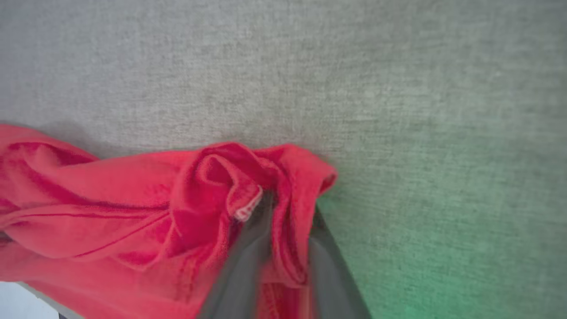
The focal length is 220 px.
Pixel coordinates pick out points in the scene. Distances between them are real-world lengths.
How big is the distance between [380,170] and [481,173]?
0.097 feet

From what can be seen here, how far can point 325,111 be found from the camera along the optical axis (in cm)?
7.7

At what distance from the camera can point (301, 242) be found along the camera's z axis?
73 millimetres

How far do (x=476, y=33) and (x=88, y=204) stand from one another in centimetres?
17.7

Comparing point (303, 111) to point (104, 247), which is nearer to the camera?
point (303, 111)

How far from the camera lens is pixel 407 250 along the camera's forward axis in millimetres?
75

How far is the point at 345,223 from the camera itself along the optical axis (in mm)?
81

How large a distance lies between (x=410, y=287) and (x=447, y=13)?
91 millimetres

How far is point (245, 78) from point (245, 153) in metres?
0.029

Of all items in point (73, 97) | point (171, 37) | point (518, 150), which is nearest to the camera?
point (518, 150)

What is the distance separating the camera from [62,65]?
0.119 meters

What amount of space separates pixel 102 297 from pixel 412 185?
0.554 ft

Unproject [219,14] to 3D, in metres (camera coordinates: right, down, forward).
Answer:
(-0.025, -0.057, 0.085)

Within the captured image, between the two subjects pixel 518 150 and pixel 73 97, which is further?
pixel 73 97

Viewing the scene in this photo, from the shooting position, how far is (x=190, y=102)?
93 millimetres

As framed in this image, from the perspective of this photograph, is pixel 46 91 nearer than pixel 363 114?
No

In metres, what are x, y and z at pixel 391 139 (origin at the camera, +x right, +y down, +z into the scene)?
(0.036, -0.007, 0.072)

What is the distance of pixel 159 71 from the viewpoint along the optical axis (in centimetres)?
9.7

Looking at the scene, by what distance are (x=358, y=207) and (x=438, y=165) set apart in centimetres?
2.9

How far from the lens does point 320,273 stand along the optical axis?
6.1 centimetres

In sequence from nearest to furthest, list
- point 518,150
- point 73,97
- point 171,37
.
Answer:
point 518,150 → point 171,37 → point 73,97

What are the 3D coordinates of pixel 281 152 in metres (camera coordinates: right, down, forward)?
(-0.001, -0.003, 0.083)

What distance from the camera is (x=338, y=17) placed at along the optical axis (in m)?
0.072
